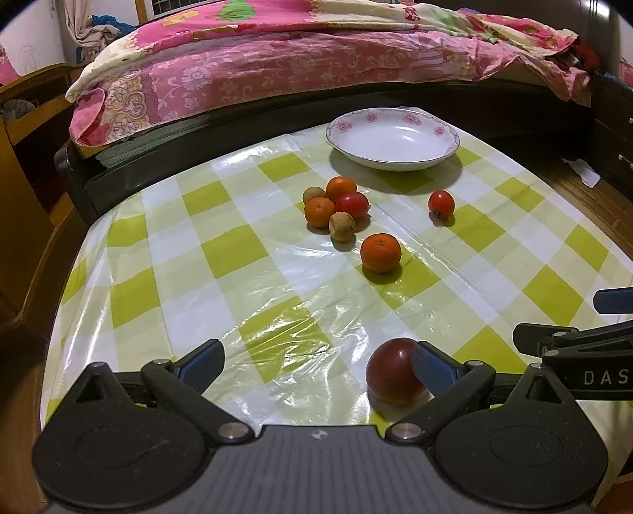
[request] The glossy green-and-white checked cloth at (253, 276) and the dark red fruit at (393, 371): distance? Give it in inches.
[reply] Approximately 6.0 in.
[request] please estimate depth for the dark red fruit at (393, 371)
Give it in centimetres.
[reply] Approximately 15.9 cm.
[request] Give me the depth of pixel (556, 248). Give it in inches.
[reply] Approximately 9.6 in.
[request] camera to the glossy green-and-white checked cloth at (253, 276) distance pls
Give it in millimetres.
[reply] Approximately 259 mm.
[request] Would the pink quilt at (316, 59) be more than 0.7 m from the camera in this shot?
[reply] No.
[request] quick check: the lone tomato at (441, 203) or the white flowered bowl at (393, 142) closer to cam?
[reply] The lone tomato.
